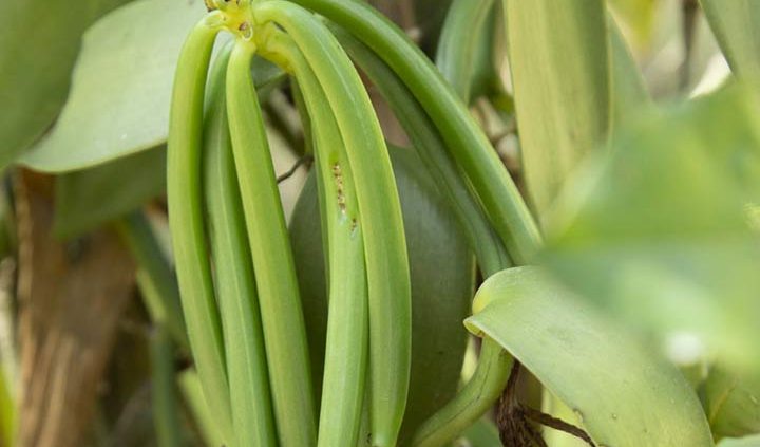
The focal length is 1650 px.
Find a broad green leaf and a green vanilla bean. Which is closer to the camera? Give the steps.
Broad green leaf: pixel (108, 191), depth ~ 72.7 cm
Green vanilla bean: pixel (192, 222), depth ~ 50.3 cm
Compare the depths: 50.3 < 72.7
Answer: green vanilla bean
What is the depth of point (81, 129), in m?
0.589
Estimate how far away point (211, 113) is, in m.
0.505
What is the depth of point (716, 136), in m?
0.334
